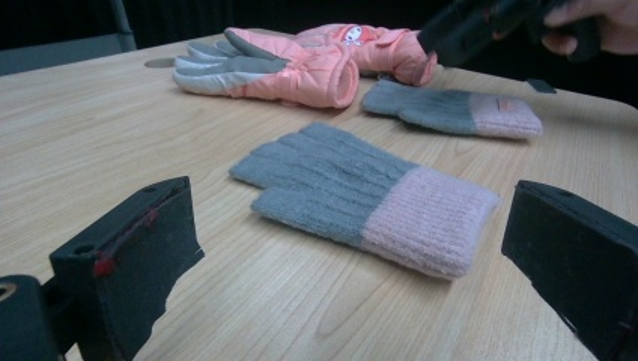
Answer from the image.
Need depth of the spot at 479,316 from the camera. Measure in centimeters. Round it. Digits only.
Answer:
14
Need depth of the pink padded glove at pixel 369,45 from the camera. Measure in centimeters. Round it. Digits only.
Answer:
38
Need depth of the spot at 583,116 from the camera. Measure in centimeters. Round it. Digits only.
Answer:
33
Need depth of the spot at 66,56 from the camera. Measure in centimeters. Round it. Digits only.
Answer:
135
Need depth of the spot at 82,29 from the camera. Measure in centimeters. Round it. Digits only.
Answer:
139
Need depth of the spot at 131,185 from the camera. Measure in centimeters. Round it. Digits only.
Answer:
21
